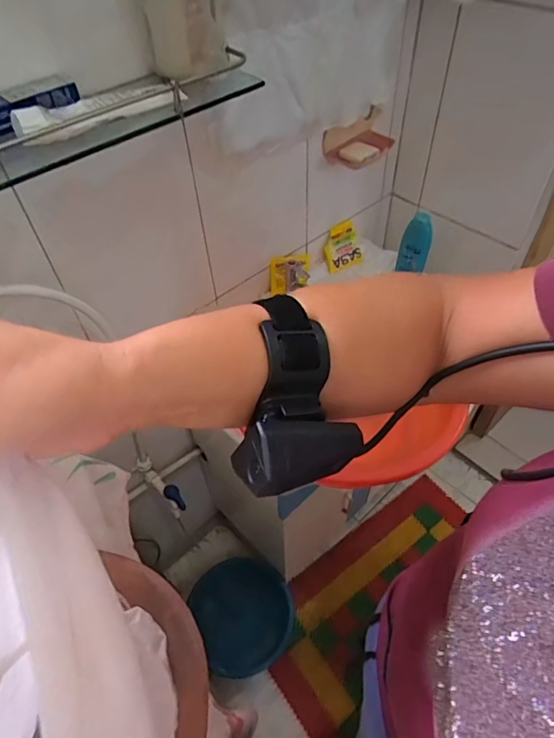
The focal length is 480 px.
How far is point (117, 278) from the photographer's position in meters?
0.842

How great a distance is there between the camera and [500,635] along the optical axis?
0.836 ft

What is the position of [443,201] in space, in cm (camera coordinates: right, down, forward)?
(41.6, -42.0, 118.9)

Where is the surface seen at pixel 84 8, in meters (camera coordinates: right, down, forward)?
(-0.227, -0.426, 0.562)

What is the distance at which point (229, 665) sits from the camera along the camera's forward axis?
110.3cm

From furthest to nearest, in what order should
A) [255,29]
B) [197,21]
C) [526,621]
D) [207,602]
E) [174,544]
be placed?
[174,544], [207,602], [255,29], [197,21], [526,621]

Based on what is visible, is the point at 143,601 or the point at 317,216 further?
the point at 317,216

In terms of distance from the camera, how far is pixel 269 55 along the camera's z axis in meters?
0.698

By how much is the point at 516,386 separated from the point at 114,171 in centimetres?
63.2

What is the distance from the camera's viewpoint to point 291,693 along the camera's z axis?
3.766ft

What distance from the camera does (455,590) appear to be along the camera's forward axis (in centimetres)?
29.9

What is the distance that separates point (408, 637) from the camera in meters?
0.369

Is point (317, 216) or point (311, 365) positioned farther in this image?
point (317, 216)

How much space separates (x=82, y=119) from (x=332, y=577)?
126.0 centimetres

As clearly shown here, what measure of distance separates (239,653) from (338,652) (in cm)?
25.7

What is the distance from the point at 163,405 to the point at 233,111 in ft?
2.198

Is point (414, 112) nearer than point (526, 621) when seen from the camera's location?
No

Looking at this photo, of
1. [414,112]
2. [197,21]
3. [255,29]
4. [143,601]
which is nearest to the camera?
[143,601]

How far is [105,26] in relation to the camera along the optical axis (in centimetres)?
57.6

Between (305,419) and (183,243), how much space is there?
0.636 metres

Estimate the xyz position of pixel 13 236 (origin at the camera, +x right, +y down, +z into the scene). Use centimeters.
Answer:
(-33.0, -16.6, 59.6)

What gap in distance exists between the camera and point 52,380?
18.2 centimetres

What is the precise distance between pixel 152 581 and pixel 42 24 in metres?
0.674
